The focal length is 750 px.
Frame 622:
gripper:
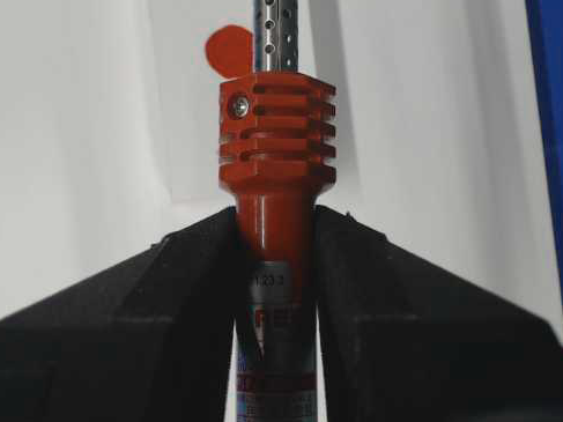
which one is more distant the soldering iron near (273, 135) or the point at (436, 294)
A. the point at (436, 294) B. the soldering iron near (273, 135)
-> B
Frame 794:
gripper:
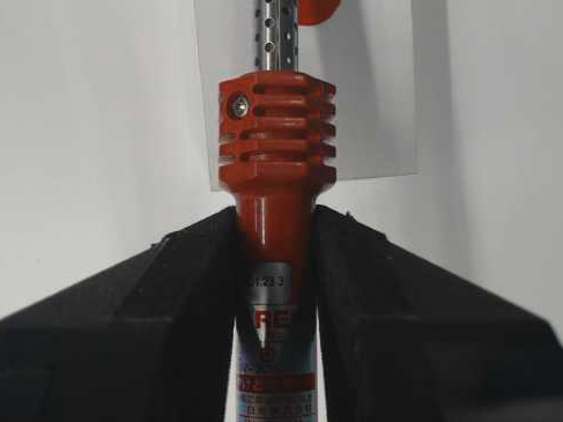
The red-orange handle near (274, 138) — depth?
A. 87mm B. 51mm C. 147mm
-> C
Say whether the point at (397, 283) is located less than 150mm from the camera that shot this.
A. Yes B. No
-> A
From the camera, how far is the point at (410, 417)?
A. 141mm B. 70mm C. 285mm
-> B
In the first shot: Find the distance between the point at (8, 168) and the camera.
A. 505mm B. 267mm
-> B
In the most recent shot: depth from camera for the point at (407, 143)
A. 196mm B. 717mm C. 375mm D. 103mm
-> A
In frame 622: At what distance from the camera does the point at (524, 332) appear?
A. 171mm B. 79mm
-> B
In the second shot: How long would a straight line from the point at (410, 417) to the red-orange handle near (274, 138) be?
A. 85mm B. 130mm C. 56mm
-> A
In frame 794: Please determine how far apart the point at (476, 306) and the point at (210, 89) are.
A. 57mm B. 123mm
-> B
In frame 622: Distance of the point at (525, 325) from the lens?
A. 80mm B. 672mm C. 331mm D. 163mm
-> A
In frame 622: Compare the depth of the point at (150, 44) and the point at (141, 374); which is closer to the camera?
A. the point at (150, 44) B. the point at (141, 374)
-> B
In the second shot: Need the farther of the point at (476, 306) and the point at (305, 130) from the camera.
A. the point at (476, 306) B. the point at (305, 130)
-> B
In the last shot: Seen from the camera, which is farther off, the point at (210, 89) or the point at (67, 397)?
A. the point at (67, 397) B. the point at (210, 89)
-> B
